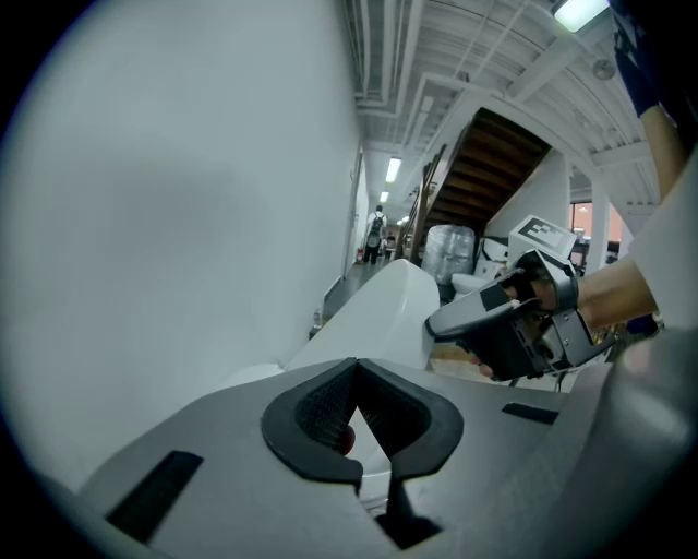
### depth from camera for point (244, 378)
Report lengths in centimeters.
approx. 40.6 cm

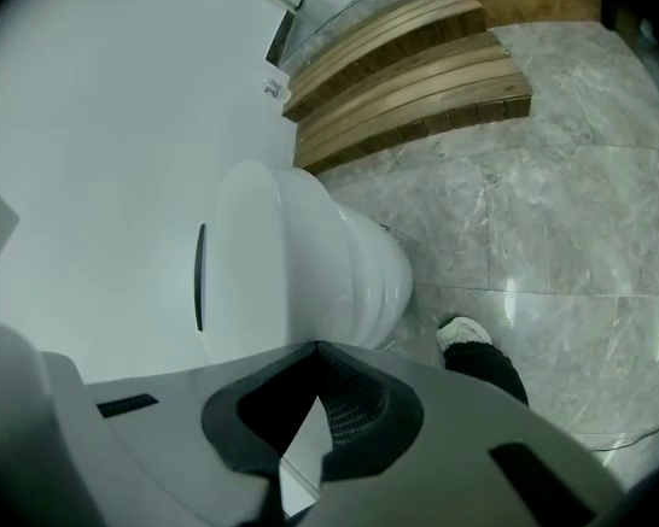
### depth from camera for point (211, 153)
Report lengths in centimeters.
approx. 58.3 cm

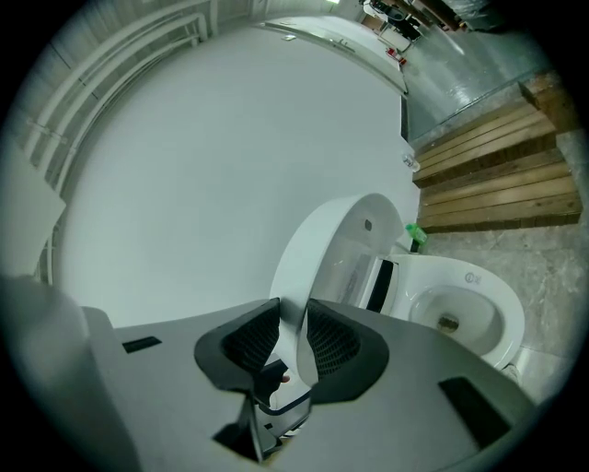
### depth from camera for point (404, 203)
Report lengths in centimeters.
approx. 76.1 cm

